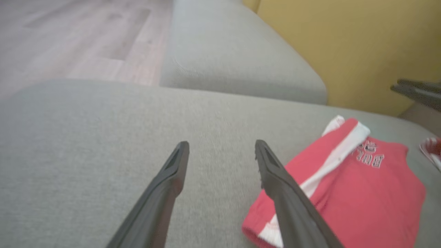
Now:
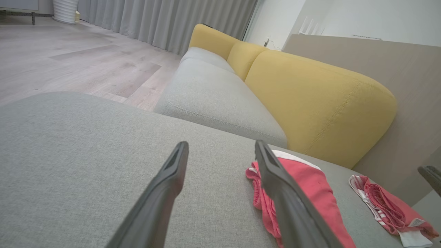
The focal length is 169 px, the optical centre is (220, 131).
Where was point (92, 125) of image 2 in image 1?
[91, 138]
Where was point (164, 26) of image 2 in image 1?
out of view
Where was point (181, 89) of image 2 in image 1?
[190, 43]
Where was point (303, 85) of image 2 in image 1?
[347, 12]
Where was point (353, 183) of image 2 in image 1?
[424, 145]
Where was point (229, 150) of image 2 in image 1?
[281, 133]
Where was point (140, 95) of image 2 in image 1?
[138, 53]
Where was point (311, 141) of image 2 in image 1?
[359, 90]
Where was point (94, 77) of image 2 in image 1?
[80, 40]
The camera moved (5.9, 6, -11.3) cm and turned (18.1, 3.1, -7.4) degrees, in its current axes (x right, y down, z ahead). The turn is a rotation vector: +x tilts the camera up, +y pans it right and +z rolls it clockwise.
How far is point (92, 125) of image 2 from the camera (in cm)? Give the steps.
In image 1: (91, 138)
Lens distortion: small
Without the rotation = (91, 138) rotated by (-18.1, -3.1, 7.4) degrees = (65, 176)
Shift in y = 176 − 125 = 51 px
Pixels from centre = 176 − 131 = 45 px
Depth = (focal length × move down − pixels from centre × move ahead) ÷ shift = (169 × 6 − 45 × (-11.3)) ÷ 51 = (1014 − (-508.5)) ÷ 51 = 1522.5 ÷ 51 = 29.9 cm
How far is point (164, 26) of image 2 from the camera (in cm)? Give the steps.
In image 1: out of view, so can't triangulate
Depth by eye ≈ 313.8 cm
